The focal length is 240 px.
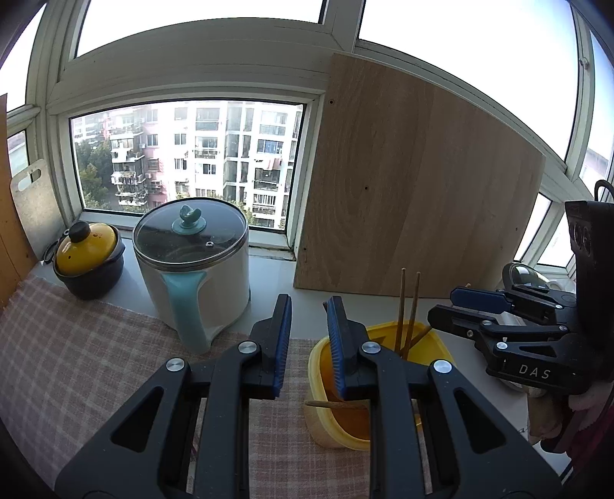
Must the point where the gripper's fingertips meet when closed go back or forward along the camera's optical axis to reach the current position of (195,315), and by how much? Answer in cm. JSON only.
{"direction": "forward", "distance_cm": 9.6}

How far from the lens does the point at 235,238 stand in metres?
0.288

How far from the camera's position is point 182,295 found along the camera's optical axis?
218 millimetres

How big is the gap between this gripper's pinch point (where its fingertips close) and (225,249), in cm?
16.7

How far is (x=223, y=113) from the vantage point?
0.388 meters

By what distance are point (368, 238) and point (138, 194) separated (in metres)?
0.538

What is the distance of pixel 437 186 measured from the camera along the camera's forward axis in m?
0.361

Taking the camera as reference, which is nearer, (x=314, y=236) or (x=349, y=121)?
(x=349, y=121)

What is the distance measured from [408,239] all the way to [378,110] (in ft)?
0.758

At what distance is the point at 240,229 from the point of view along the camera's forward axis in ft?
1.003

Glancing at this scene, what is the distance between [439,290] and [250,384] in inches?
20.07

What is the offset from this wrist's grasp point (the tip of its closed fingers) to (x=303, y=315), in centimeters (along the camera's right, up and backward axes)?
(-0.7, -9.0, -26.0)

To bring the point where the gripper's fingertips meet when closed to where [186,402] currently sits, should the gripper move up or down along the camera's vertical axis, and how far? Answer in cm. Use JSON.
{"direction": "down", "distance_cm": 1.7}

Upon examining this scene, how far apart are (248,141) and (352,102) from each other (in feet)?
0.730

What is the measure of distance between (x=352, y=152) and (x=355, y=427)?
1.282 feet

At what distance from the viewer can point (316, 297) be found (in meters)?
0.433

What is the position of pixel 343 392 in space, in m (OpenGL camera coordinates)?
(0.012, -0.050, -0.067)

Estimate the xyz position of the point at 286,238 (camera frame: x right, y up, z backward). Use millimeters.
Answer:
(-47, 8, -535)

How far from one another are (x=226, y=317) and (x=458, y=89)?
0.603 m

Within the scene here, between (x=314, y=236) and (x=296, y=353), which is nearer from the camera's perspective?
(x=296, y=353)

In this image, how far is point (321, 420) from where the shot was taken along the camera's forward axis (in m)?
0.142

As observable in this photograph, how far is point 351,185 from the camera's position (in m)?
0.360

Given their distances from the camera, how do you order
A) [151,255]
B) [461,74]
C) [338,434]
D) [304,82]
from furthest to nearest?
[461,74]
[304,82]
[151,255]
[338,434]

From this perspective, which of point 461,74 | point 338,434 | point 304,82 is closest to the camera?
point 338,434

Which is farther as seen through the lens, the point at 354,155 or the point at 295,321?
the point at 295,321

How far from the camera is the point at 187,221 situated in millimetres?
280

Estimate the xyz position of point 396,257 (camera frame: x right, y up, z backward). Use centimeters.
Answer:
(16.5, -2.8, -42.0)
